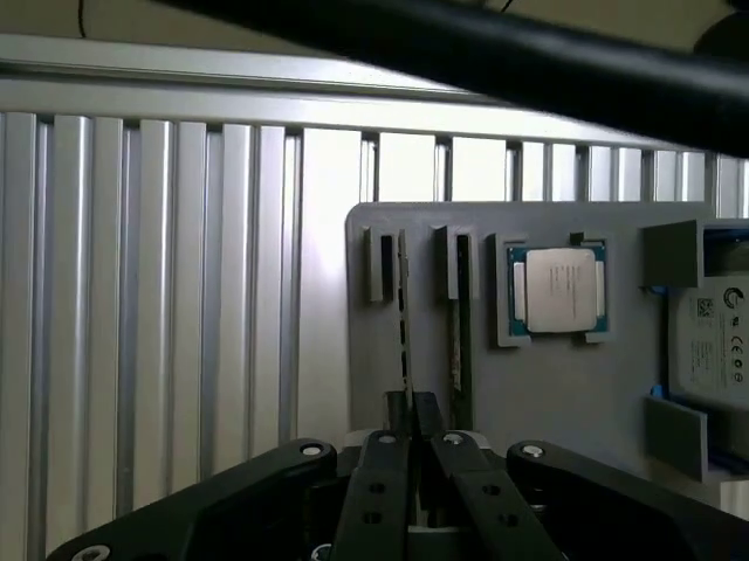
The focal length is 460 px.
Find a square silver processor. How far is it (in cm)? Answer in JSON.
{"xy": [563, 292], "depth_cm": 23.4}
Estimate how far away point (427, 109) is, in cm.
24.8
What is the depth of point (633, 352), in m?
0.253
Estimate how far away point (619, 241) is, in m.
0.252
